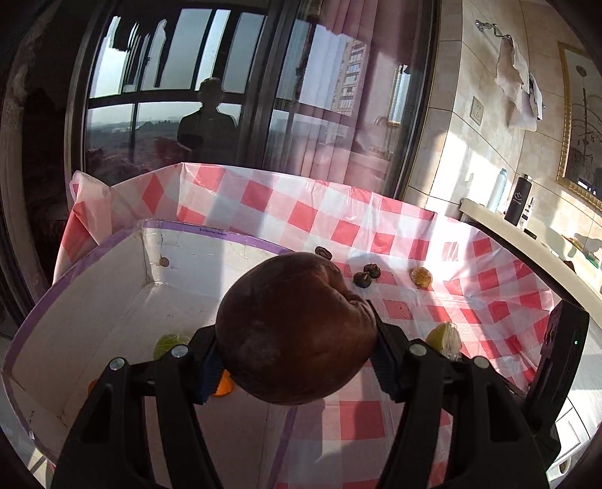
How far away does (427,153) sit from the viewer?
0.640 metres

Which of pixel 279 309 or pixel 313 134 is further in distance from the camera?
pixel 313 134

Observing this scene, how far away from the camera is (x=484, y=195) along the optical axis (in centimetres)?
69.5

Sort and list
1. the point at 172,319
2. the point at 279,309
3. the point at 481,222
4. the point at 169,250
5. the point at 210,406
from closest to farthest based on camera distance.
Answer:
the point at 279,309
the point at 210,406
the point at 172,319
the point at 169,250
the point at 481,222

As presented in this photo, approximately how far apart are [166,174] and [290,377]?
43.9 cm

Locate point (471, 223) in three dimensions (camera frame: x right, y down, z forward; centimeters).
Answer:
(65.5, -9.1, 71.1)

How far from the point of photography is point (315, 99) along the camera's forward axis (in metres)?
0.560

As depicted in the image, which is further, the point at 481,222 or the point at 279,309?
the point at 481,222

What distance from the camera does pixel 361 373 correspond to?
281 millimetres

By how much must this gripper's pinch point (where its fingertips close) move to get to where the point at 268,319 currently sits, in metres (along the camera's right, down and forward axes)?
(-0.011, -0.010, -0.053)

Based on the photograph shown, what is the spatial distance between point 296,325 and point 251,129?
529 mm

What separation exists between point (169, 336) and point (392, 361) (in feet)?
0.850

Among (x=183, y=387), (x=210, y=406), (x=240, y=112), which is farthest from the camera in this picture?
(x=240, y=112)

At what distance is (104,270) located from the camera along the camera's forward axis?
219 mm

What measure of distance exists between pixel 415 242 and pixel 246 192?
44.4 centimetres

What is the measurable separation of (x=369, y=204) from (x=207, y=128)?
453 mm

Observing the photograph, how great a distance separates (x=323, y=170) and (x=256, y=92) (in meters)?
0.363

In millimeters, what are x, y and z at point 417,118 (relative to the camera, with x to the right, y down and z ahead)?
(400, -439, 628)

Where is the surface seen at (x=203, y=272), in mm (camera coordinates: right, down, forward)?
(-147, 37, 331)

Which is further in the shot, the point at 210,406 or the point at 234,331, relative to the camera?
the point at 210,406

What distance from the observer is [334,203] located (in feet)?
1.678

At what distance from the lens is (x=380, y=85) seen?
1.937ft

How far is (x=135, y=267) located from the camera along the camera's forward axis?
0.957 feet

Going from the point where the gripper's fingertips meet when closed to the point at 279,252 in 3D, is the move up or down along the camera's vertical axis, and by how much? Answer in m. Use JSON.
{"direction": "up", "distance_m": 0.028}

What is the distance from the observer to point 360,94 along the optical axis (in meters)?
0.593

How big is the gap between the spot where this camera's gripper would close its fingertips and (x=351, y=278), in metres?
0.375

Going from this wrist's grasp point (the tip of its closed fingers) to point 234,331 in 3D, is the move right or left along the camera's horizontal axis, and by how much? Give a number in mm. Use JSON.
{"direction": "left", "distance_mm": 24}
